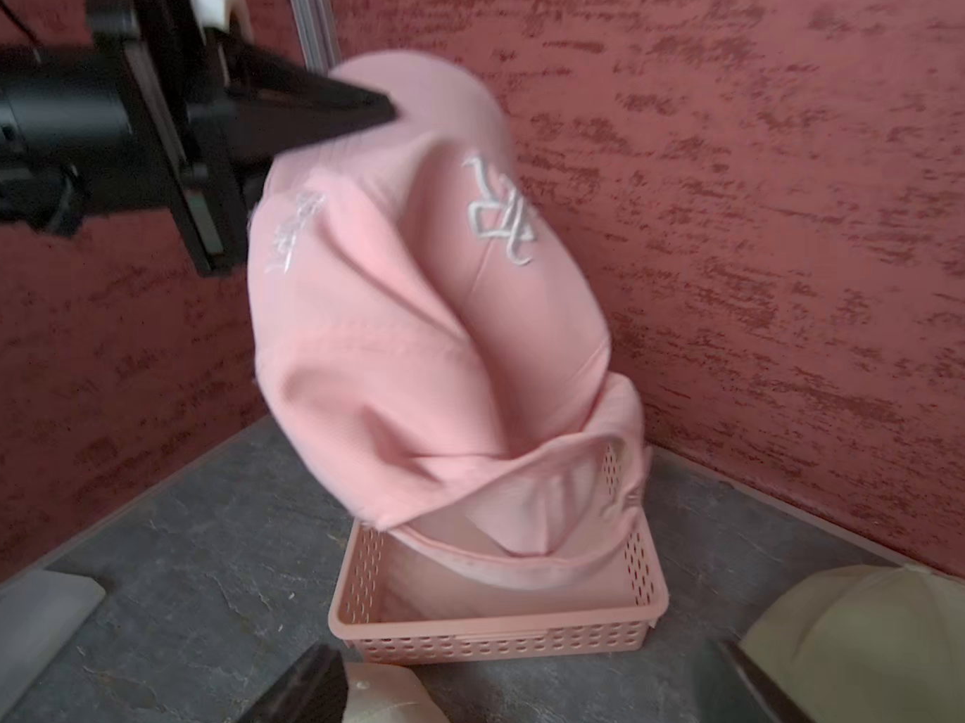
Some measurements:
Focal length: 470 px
Question: how far r the fingers from the beige cap at 894,650
A. 78.1 centimeters B. 52.0 centimeters C. 34.7 centimeters
Answer: C

Question: how far r the fingers from the pink basket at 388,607
A. 59.4 centimeters B. 38.9 centimeters C. 90.7 centimeters D. 25.4 centimeters
Answer: B

